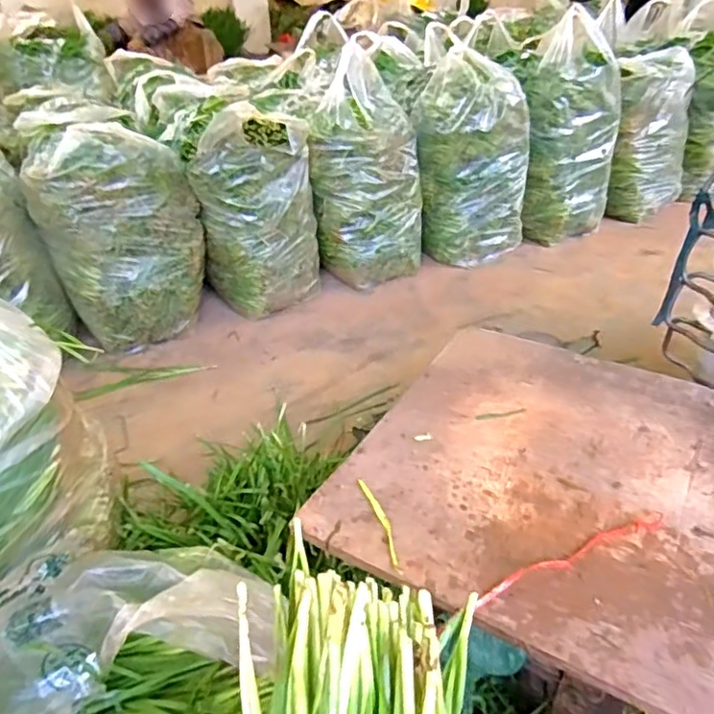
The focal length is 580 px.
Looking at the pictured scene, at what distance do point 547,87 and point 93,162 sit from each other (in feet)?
3.98

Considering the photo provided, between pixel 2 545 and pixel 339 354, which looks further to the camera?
pixel 339 354

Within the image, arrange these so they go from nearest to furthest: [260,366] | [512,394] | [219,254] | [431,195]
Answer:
[512,394], [260,366], [219,254], [431,195]

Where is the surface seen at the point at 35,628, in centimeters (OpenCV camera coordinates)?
(-27.8, 23.4, 50.1)

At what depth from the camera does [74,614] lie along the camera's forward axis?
50.9 centimetres

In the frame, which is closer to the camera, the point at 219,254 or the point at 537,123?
the point at 219,254

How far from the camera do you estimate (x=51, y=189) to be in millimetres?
1251

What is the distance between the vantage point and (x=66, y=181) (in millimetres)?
1246

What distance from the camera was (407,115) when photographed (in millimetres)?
1587

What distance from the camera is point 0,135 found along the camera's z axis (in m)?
1.64

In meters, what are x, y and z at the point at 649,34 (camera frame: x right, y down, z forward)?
(1.048, -1.158, 2.084)

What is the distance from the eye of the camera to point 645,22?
206.2 cm

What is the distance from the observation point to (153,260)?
1.37 m

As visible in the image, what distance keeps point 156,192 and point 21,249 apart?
320 millimetres

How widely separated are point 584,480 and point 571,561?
105 millimetres

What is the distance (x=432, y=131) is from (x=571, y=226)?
58.2 cm

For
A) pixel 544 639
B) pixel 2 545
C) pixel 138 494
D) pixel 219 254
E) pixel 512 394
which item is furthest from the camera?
pixel 219 254

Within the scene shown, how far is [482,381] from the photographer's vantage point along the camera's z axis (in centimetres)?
72.5

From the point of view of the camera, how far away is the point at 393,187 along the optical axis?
156.8cm

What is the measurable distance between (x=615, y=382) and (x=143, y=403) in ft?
3.26

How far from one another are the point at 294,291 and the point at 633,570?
1.19 m

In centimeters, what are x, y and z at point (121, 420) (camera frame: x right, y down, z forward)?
(-50.7, 13.7, 125.1)
